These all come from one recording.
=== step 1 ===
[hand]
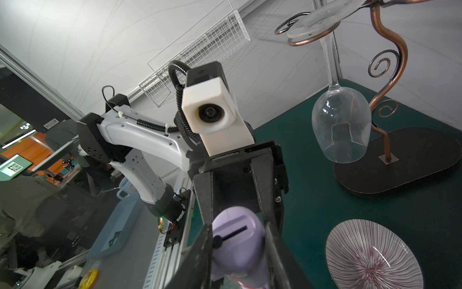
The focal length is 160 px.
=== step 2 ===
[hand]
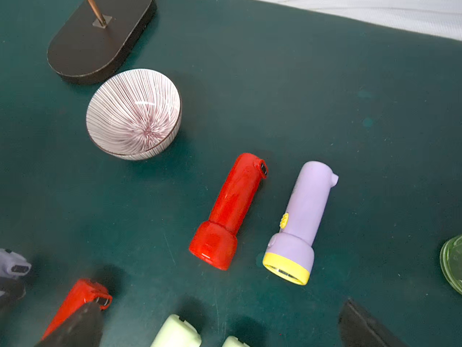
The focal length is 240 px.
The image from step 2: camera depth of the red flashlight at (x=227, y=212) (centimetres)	26.0
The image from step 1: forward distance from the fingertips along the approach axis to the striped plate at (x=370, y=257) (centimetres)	9.7
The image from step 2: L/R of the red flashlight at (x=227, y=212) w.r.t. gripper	right
